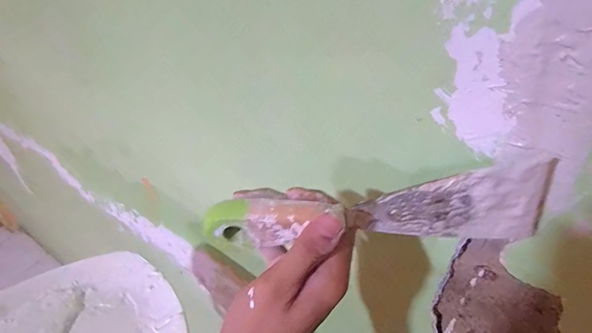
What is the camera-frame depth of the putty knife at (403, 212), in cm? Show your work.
Edges: (208, 241), (547, 196)
Actual span parallel to the image plane ≈ 20.9 cm
Span in pixels = sqrt((547 - 208)^2 + (241 - 196)^2) = 342 px
Focal length ≈ 370 px
Depth = focal length * actual span / span in pixels = 370 * 20.9 / 342 = 22.6 cm
